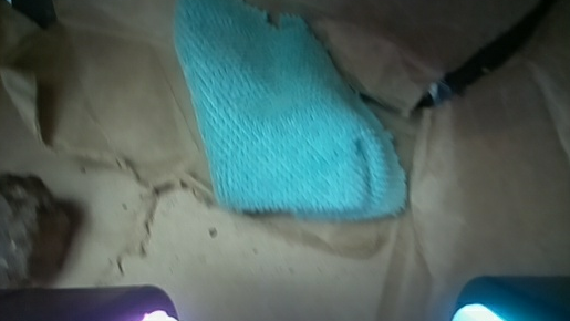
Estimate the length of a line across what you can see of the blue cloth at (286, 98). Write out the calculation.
True span ≈ 5.2 cm
Edge pixels: (198, 122), (344, 83)
Apparent span = √((344 - 198)² + (122 - 83)²) = 151 px
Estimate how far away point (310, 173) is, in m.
0.108
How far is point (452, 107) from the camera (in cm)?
13.1
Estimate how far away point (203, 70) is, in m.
0.114
